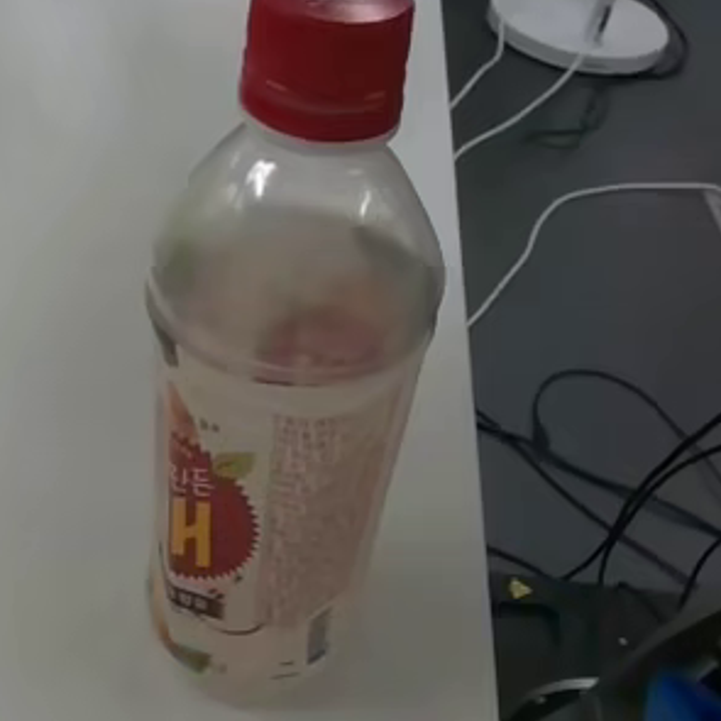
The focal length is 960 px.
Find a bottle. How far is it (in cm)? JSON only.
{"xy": [294, 306], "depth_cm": 19.4}
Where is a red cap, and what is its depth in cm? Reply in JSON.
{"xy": [316, 45], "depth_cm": 16.6}
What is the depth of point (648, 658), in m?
0.651
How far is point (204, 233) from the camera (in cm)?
19.5
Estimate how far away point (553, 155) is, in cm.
203.5
